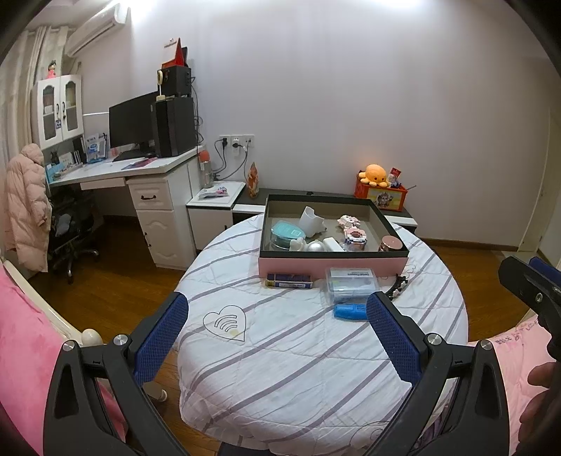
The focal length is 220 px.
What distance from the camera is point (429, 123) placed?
3.732 ft

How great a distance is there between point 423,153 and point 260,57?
134.2 cm

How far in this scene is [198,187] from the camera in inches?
55.53

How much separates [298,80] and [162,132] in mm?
910

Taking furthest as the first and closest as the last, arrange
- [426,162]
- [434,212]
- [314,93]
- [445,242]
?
1. [445,242]
2. [434,212]
3. [426,162]
4. [314,93]

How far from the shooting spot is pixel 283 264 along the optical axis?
364mm

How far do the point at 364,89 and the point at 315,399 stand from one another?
1.555 metres

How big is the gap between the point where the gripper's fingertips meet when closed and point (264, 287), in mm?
237

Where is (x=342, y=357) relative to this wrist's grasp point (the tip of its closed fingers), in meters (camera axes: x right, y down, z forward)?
(0.091, 0.135, 0.115)

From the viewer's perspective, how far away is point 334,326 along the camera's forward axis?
0.292 m

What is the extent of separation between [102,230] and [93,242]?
0.797 ft

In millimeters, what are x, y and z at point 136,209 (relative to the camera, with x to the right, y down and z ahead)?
(-847, -132, 1127)

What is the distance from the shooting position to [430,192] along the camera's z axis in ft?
4.619

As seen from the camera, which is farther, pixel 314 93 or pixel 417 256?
pixel 314 93

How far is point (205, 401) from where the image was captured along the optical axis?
21.1 cm

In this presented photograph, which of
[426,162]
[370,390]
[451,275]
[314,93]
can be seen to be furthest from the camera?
[426,162]

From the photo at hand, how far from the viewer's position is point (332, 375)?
0.223 meters

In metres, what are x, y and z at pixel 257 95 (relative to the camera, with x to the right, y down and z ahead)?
(-0.114, -0.891, 1.221)

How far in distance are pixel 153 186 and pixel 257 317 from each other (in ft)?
3.446

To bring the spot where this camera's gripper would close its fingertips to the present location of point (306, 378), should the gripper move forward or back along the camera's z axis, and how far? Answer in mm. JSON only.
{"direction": "forward", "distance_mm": 92}

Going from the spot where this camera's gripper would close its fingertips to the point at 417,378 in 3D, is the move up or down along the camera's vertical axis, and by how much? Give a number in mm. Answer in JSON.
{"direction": "down", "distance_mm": 18}

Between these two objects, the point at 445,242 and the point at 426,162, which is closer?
the point at 426,162

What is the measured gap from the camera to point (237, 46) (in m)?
1.033

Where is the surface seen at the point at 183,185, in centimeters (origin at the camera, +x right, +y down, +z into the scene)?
(-55.7, -27.9, 120.7)

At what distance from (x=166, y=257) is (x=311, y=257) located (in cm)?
126.8

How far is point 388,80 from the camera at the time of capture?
1.044 metres

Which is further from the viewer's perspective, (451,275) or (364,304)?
(451,275)
